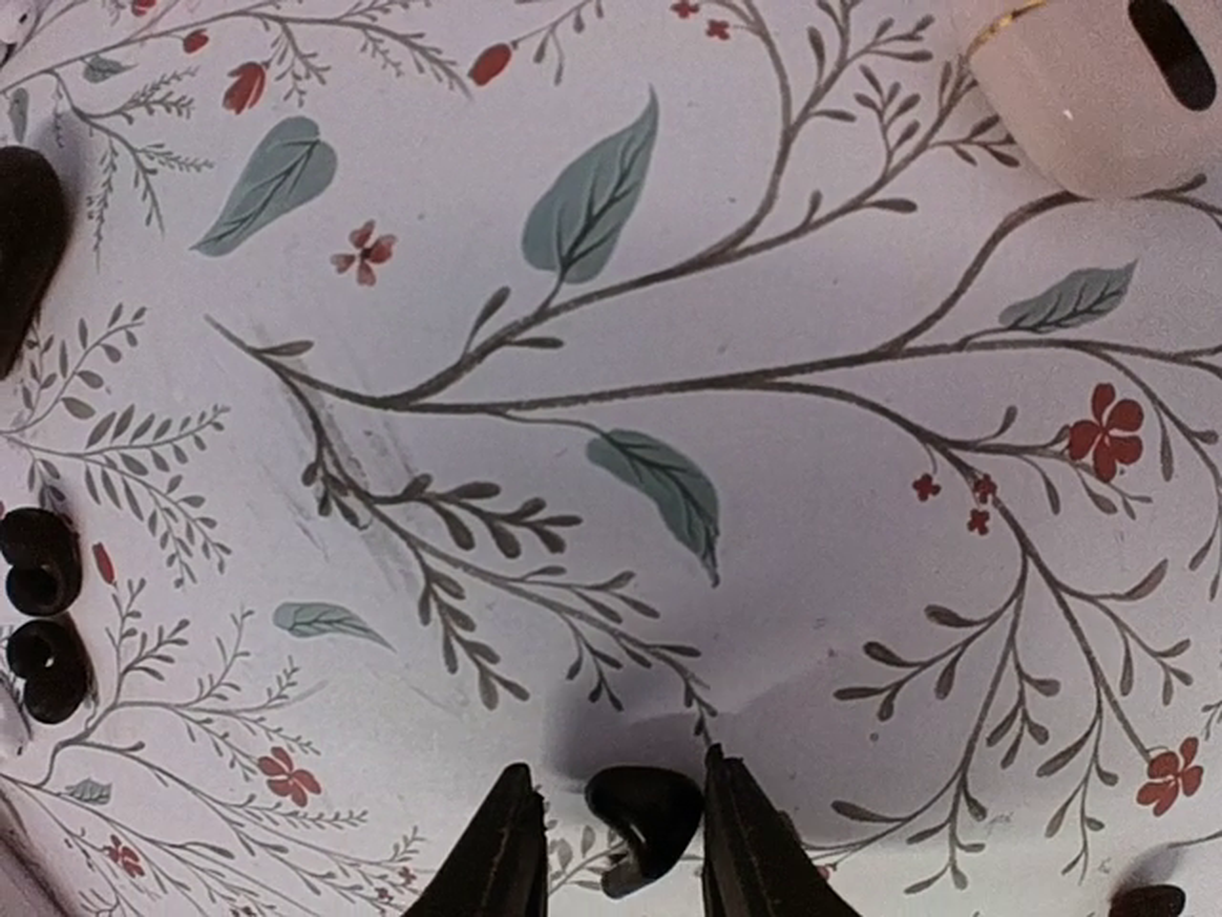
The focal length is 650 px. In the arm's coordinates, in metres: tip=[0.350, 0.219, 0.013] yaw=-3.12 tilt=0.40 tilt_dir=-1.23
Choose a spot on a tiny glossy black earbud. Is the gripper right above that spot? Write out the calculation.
Tiny glossy black earbud: at (652, 807)
Going straight down, the gripper lands at: (625, 772)
Error right in the picture ≈ 0.005 m
Error up in the picture ≈ -0.005 m
Picture right, in the arm's axes = (cos(yaw), sin(yaw)) = (cos(-3.12), sin(-3.12)) = (-1.000, -0.022)
Picture up, in the arm's axes = (-sin(yaw), cos(yaw)) = (0.022, -1.000)
Move = error right × picture right + error up × picture up = 0.005 × (-1.000, -0.022) + (-0.005) × (0.022, -1.000) = (-0.005, 0.005) m
Goal = tip + move = (0.350, 0.219) + (-0.005, 0.005) = (0.345, 0.224) m
Length of the move = √((-0.005)² + 0.005²) = 0.007 m
Lined up (within 0.02 m)? 0.007 < 0.02, so yes
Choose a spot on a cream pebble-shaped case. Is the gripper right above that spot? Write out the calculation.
Cream pebble-shaped case: at (1100, 86)
Going straight down, the gripper lands at: (625, 772)
Error right in the picture ≈ 0.070 m
Error up in the picture ≈ 0.104 m
Picture right, in the arm's axes = (cos(yaw), sin(yaw)) = (cos(-3.12), sin(-3.12)) = (-1.000, -0.022)
Picture up, in the arm's axes = (-sin(yaw), cos(yaw)) = (0.022, -1.000)
Move = error right × picture right + error up × picture up = 0.070 × (-1.000, -0.022) + 0.104 × (0.022, -1.000) = (-0.068, -0.106) m
Goal = tip + move = (0.350, 0.219) + (-0.068, -0.106) = (0.282, 0.113) m
Length of the move = √((-0.068)² + (-0.106)²) = 0.126 m
Lined up (within 0.02 m)? 0.126 ≥ 0.02, so no
